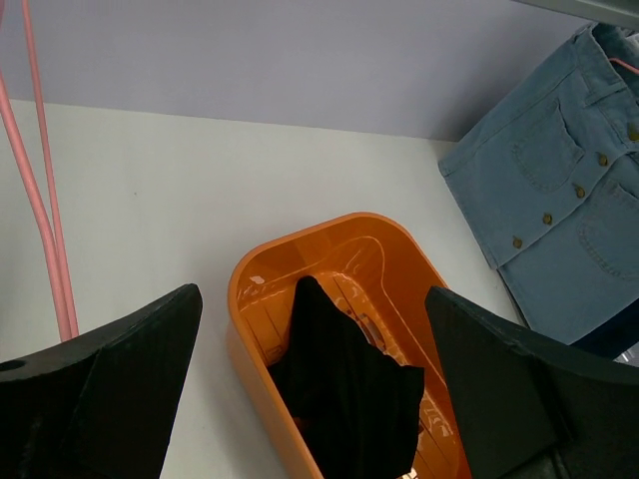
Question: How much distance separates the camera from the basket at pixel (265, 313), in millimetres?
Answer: ~562 millimetres

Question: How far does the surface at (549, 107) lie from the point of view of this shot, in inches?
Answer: ~26.8 inches

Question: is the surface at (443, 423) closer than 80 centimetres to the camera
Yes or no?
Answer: yes

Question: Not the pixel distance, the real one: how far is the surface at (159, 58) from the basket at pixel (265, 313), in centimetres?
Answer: ~44.1 centimetres

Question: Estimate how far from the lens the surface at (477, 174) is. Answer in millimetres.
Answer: ~839 millimetres

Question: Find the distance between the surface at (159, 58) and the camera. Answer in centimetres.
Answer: ~61.9 centimetres

